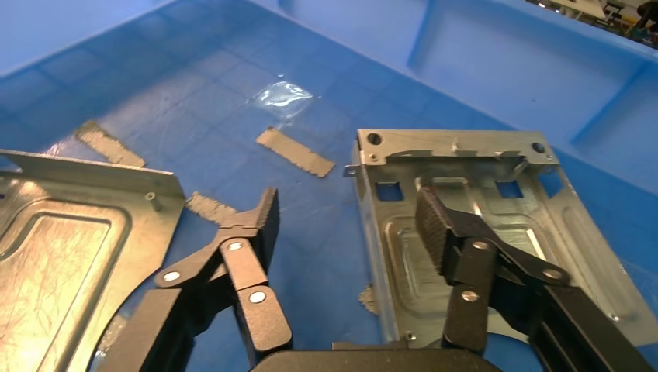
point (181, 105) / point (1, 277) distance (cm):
14.6
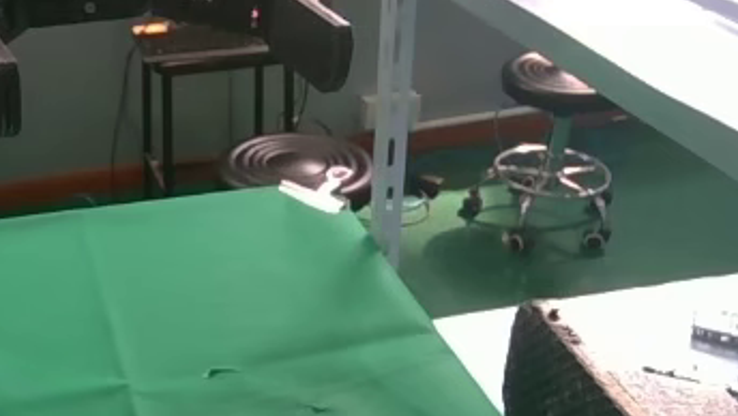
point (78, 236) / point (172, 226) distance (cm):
8.7
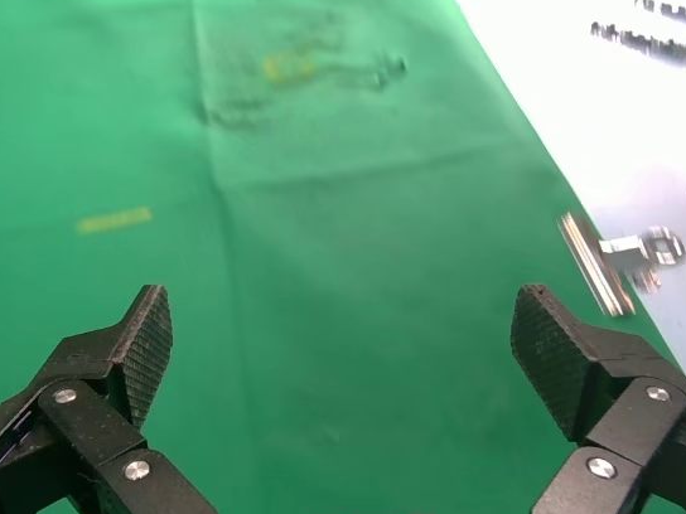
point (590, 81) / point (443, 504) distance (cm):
49.2
